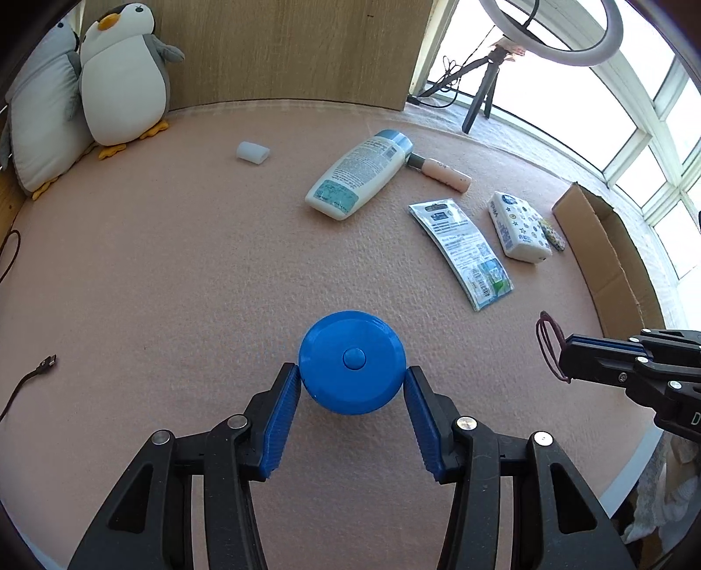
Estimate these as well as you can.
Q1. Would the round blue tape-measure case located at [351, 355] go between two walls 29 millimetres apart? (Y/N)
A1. N

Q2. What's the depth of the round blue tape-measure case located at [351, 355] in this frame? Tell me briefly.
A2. Estimated at 118 millimetres.

